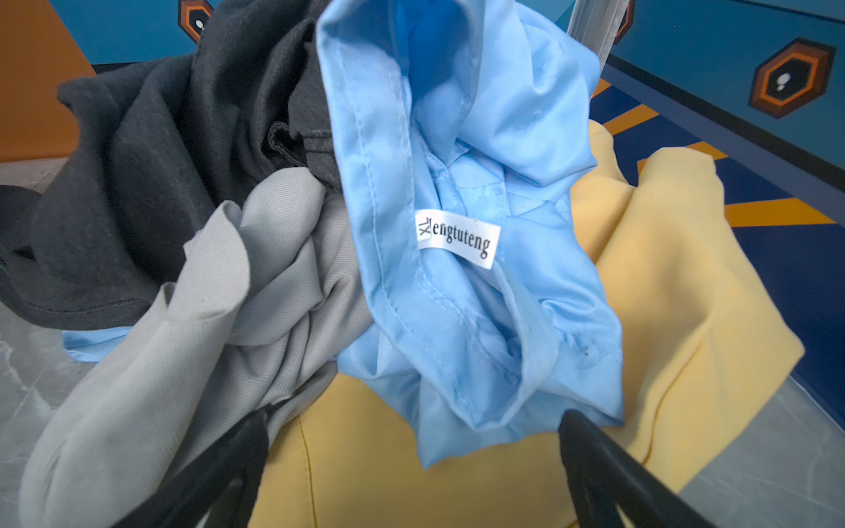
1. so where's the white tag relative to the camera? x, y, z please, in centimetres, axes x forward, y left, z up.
(12.2, -1.5, 0.9)
